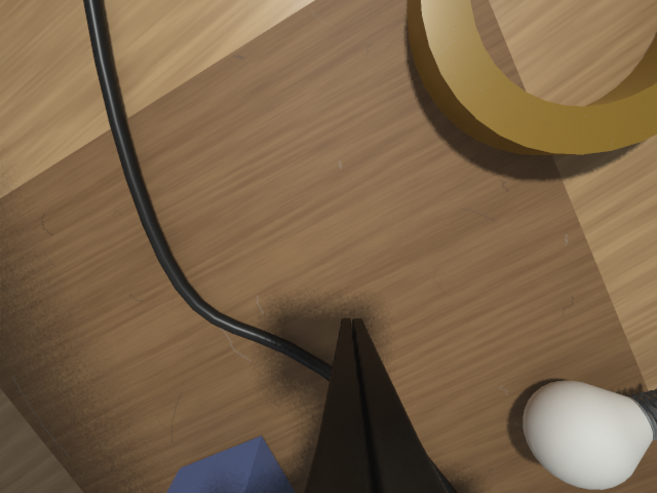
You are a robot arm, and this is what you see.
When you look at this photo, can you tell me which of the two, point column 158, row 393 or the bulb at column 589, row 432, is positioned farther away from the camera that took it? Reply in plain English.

Of point column 158, row 393 and the bulb at column 589, row 432, the camera is farther from point column 158, row 393.

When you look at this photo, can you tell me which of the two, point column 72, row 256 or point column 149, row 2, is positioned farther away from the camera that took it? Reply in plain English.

Of point column 72, row 256 and point column 149, row 2, the camera is farther from point column 72, row 256.

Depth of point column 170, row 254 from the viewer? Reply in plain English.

Point column 170, row 254 appears at a camera distance of 158 millimeters.

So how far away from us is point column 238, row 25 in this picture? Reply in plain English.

The distance between the camera and point column 238, row 25 comes out to 140 millimeters.

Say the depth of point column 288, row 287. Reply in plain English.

The distance between the lens and point column 288, row 287 is 162 millimeters.

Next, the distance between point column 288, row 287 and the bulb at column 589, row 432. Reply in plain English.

The direct distance between point column 288, row 287 and the bulb at column 589, row 432 works out to 123 millimeters.

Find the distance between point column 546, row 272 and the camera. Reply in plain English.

The scene depth at point column 546, row 272 is 156 millimeters.

